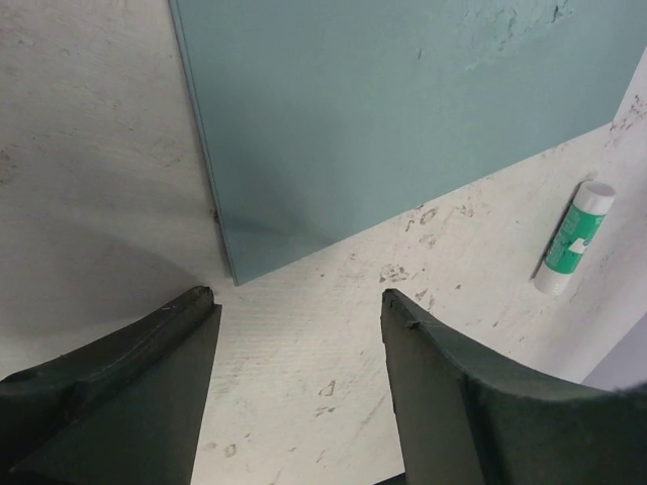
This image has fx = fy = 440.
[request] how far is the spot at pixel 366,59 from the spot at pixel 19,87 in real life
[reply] approx. 0.091 metres
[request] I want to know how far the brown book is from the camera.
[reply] not in the image
